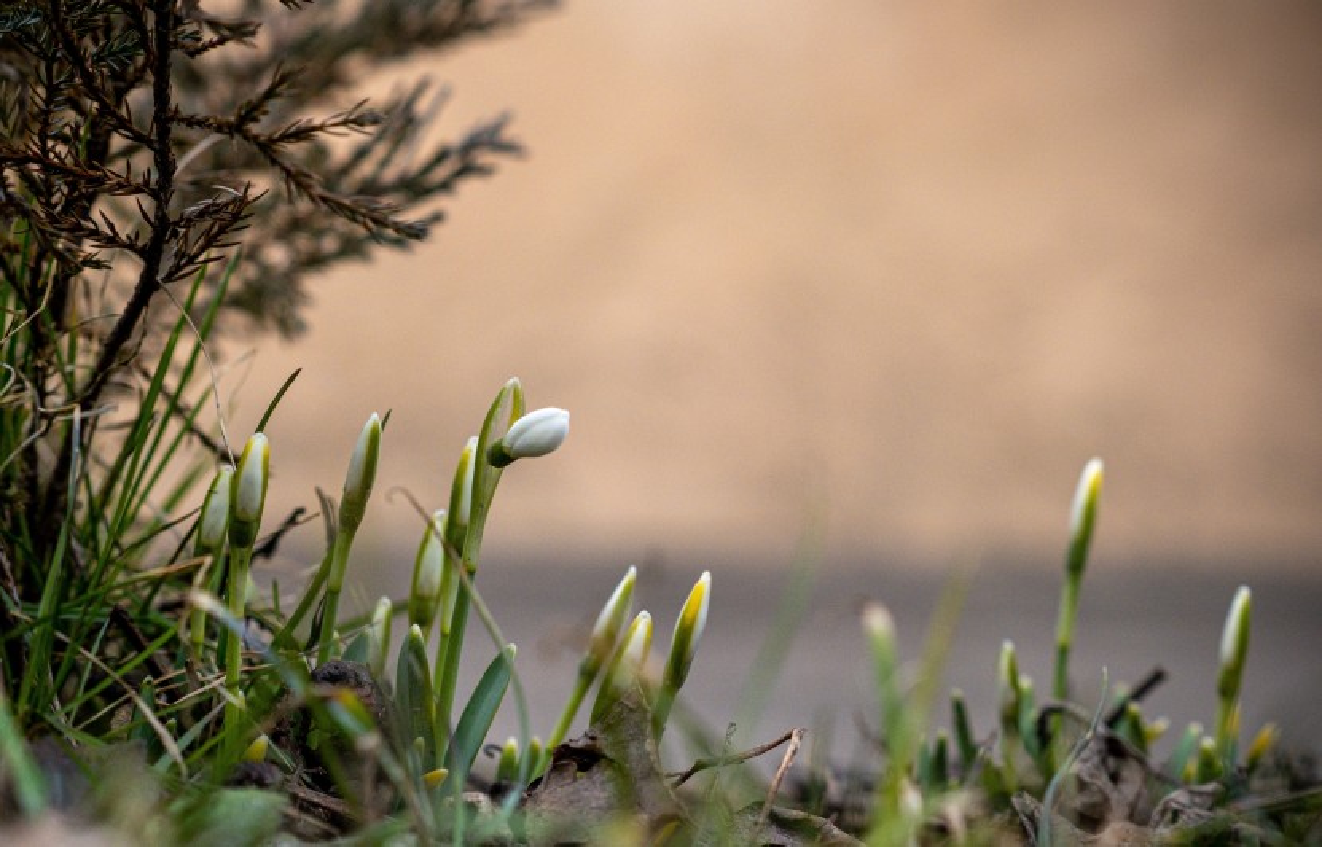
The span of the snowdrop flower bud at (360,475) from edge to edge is 0.7 cm.
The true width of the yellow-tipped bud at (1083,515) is 0.7 cm.
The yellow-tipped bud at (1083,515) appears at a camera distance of 54.8 cm.
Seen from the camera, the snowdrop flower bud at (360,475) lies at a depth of 44.2 cm.
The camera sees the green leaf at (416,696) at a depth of 44.0 cm.
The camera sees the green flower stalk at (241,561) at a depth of 43.5 cm.
